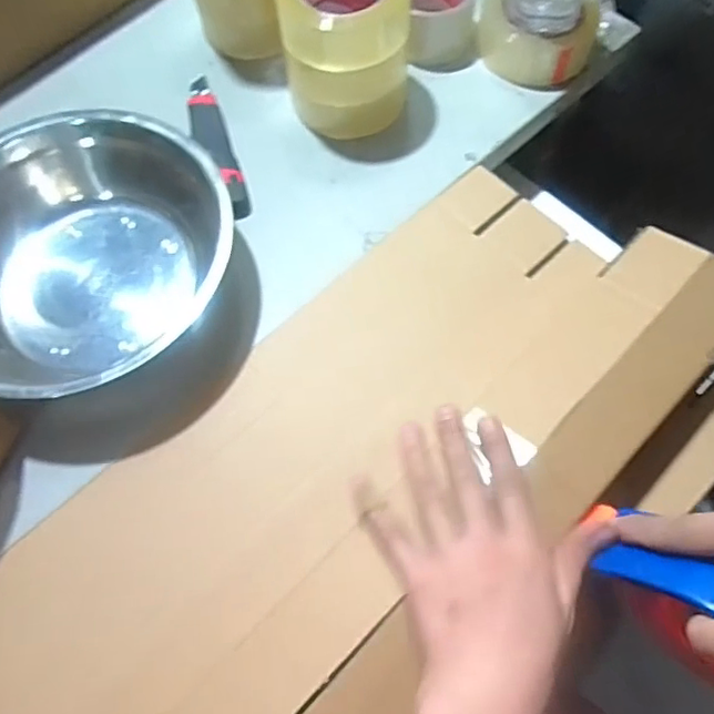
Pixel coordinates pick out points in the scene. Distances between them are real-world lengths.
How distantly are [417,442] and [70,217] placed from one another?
0.390 metres

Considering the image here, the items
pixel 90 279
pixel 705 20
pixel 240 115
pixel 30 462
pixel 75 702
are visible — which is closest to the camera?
pixel 75 702

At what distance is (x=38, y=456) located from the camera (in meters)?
0.496

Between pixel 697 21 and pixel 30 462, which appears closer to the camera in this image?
pixel 30 462

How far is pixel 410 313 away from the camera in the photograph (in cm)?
53.7

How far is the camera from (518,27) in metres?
0.610

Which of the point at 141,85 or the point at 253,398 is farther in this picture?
the point at 141,85

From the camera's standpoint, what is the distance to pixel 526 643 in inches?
12.82

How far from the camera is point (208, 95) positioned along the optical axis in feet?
2.047

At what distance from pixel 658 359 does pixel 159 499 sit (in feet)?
1.215

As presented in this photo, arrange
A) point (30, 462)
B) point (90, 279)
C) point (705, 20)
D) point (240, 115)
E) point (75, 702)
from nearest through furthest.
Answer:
1. point (75, 702)
2. point (30, 462)
3. point (90, 279)
4. point (240, 115)
5. point (705, 20)

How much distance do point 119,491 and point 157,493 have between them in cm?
2.9

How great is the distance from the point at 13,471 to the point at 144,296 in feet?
0.560

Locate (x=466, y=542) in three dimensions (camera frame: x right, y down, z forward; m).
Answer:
(0.061, 0.104, 0.355)

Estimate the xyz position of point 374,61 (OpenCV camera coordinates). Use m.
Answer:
(0.015, -0.258, 0.551)

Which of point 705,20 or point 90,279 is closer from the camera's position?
point 90,279

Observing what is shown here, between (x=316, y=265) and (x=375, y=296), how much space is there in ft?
0.194

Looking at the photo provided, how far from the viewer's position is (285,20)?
0.526 metres

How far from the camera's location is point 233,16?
630mm

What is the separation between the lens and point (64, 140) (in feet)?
1.591

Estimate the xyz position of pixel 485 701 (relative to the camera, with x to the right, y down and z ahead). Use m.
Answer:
(0.063, 0.169, 0.310)

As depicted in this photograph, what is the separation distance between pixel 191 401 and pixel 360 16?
36.6 centimetres

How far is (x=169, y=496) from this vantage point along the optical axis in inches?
18.54
